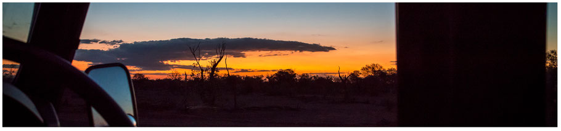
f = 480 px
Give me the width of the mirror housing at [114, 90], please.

Close to 16 cm.

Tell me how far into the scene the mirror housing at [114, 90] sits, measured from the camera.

Around 162 cm.

